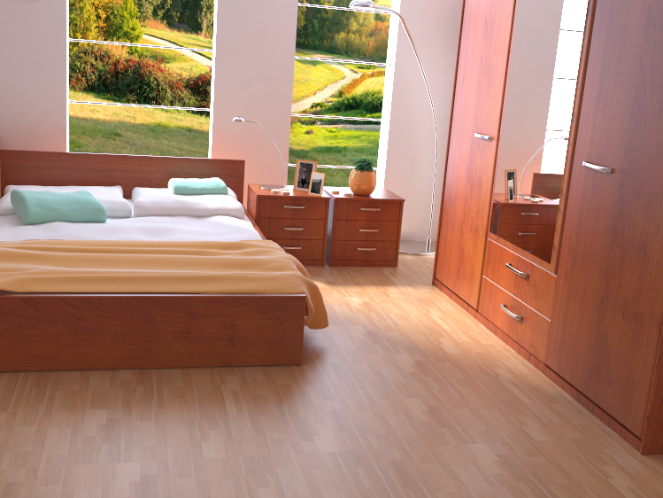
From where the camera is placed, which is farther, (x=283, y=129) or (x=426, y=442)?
(x=283, y=129)

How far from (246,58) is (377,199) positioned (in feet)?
4.18

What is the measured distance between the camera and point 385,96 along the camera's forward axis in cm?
544

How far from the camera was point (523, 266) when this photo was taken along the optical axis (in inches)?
138

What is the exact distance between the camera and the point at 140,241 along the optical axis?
3.59 meters

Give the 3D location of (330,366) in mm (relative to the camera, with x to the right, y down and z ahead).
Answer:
(-3, 480, 3216)

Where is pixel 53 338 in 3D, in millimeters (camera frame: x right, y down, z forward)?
(-1035, 331, 2939)

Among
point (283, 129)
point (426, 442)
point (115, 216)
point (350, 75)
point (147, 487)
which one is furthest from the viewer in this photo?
point (350, 75)

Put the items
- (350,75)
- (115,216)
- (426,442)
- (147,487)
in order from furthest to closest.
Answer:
1. (350,75)
2. (115,216)
3. (426,442)
4. (147,487)

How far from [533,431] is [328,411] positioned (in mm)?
726

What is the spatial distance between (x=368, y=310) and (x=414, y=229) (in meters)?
1.72

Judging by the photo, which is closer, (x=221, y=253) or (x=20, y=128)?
(x=221, y=253)

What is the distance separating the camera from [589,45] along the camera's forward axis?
3010 mm

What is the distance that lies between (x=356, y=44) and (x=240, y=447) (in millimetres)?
5173

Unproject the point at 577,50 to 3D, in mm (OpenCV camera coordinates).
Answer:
(968, -778, 3070)

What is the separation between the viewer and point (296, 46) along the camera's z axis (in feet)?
23.1

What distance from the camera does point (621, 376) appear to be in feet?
9.10

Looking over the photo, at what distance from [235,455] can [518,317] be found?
1.58m

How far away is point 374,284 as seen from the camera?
4434 mm

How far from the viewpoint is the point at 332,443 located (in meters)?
2.57

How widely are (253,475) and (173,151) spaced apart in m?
5.15

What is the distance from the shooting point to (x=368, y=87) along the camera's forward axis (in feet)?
23.3

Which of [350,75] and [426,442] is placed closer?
[426,442]
